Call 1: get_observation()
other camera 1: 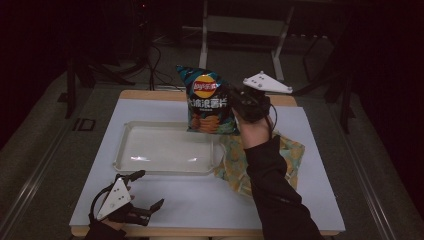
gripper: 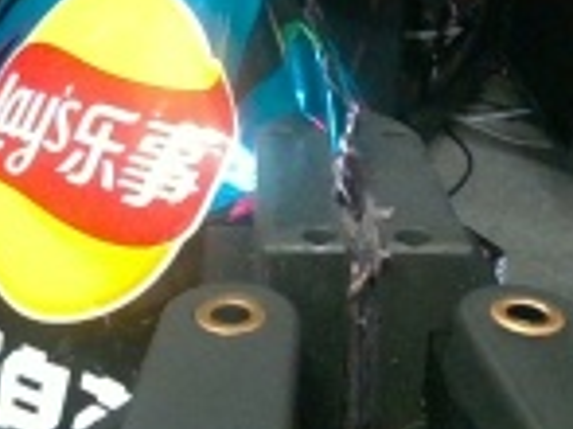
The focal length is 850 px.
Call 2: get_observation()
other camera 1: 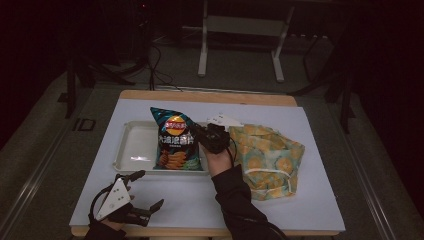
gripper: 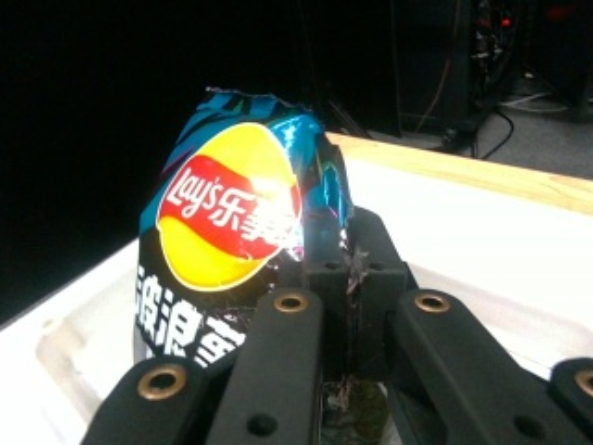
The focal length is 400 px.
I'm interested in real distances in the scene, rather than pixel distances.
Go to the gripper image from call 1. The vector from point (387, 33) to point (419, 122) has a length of 0.40 m.
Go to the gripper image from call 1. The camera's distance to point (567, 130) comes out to 1.77 m.
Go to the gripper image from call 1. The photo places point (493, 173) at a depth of 1.90 m.
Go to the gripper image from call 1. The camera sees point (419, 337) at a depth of 0.08 m.
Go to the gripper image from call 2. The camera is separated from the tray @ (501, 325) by 0.24 m.
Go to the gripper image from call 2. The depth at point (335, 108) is 1.50 m.
